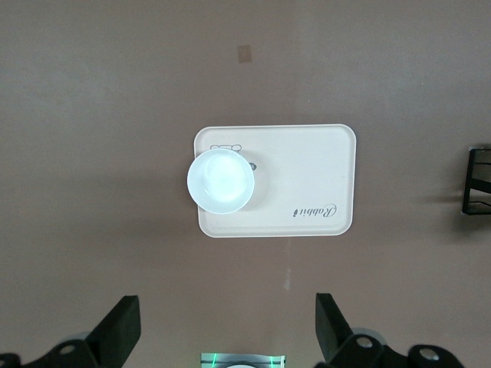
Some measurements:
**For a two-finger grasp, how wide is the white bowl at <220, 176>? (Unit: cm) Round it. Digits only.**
12

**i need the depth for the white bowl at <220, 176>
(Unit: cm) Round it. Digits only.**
57

